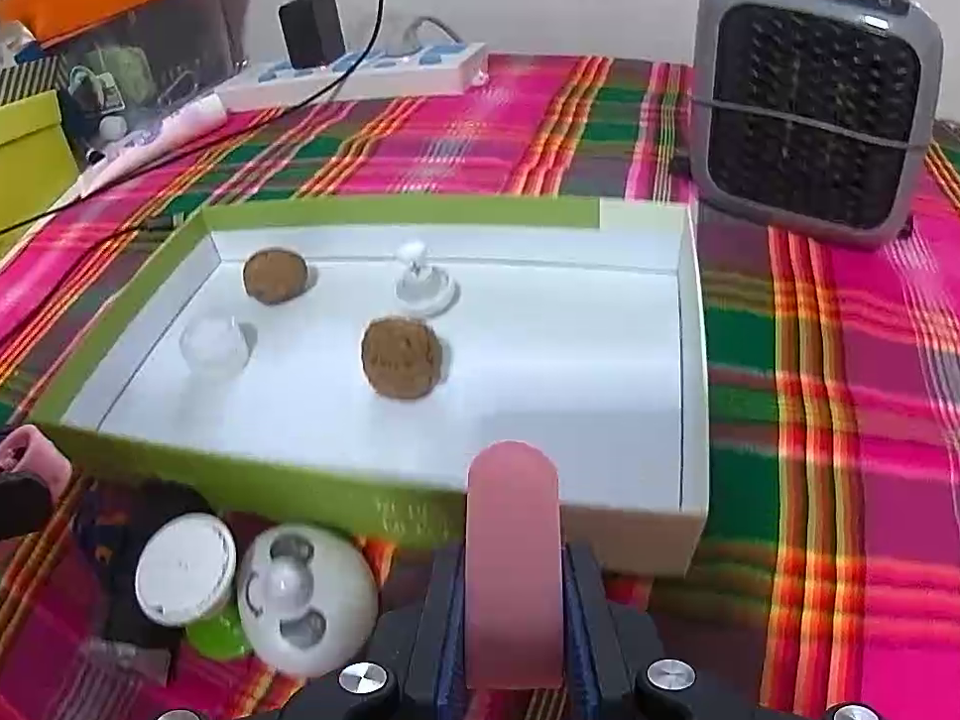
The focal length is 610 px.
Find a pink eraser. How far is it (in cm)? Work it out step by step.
Position in the image: (513, 486)
Edge pixels: (514, 442), (514, 688)
Span in the image = 688 - 442 = 246 px
True span: about 4.7 cm
Depth = focal length * true span / span in the image = 610 * 4.7 / 246 = 11.7 cm
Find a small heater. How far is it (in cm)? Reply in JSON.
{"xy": [816, 83], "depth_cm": 21.4}
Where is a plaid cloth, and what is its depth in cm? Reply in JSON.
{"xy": [943, 536], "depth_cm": 16.3}
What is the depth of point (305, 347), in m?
0.245
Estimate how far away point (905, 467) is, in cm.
18.1
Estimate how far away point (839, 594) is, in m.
0.157
